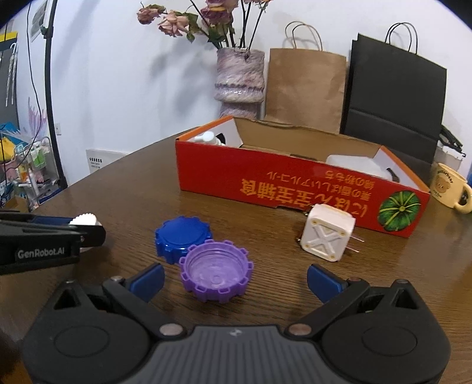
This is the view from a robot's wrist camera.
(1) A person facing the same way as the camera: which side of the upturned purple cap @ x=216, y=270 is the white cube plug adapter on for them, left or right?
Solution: right
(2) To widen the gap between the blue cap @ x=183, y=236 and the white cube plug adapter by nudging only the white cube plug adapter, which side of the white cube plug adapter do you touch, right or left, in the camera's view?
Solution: left
